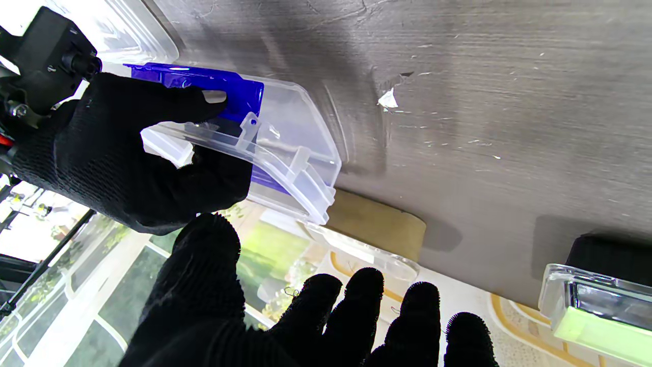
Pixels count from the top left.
(1) Of the two, the spot at pixel (x=171, y=213) and the spot at pixel (x=521, y=49), which is closest to the camera?
Solution: spot at pixel (x=521, y=49)
(2) Checking: how far is the spot at pixel (x=87, y=138) from my camera right now? In mm, please.
Solution: 132
(3) Does the spot at pixel (x=203, y=208) lie farther from the camera than the spot at pixel (x=623, y=112)? (yes/no)
Solution: Yes.
(4) Tell me the distance between the spot at pixel (x=87, y=138) and the spot at pixel (x=598, y=165). In mm, please.
Solution: 262
(5) Depth reading at the spot at pixel (x=598, y=165)? In mm, please.
Solution: 148
(6) The spot at pixel (x=286, y=43): more than 360 mm from the lens or not? (yes/no)
Solution: No.
(7) Tell me the distance between the spot at pixel (x=521, y=49) and the spot at pixel (x=286, y=43). In mm, please.
Solution: 127
